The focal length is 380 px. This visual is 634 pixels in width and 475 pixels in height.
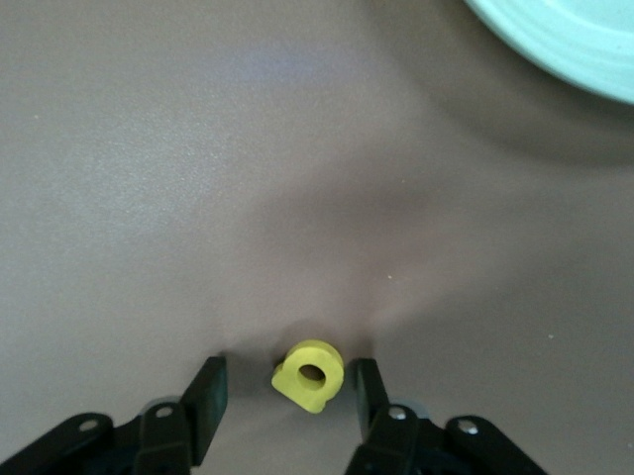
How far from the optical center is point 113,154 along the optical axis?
0.145m

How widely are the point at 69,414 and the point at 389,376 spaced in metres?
0.138

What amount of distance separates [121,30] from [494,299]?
0.568 feet

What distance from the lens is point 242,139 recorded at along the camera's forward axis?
0.469ft

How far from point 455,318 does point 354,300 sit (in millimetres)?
41

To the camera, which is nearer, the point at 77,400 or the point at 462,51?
the point at 462,51

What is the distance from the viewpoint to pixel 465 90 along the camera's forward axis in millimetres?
136

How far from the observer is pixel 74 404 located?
0.535 feet

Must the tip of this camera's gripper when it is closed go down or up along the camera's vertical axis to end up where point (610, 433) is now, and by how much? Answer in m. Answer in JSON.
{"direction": "down", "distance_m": 0.021}

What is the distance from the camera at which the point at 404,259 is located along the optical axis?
148 millimetres

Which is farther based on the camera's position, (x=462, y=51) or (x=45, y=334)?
(x=45, y=334)

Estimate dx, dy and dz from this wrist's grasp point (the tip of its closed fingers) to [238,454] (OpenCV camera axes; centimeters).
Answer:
(-2.4, 3.4, 0.1)

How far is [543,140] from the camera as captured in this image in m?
0.138

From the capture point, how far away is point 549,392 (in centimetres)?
15.5

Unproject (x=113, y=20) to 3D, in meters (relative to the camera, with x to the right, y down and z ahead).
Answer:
(-0.075, -0.080, 0.138)

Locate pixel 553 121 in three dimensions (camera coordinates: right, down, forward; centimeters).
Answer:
(8.4, -4.2, 13.7)

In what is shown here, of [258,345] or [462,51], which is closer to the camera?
[462,51]

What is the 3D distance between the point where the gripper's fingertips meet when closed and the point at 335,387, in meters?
0.022

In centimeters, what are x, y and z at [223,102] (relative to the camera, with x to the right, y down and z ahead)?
(-3.6, -5.1, 14.1)

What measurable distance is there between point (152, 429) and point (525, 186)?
0.484ft

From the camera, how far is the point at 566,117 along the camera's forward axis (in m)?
0.136

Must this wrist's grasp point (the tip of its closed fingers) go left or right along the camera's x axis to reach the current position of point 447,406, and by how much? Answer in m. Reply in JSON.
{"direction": "right", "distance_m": 0.064}

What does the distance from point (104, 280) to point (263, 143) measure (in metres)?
0.085

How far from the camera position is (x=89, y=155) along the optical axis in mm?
146
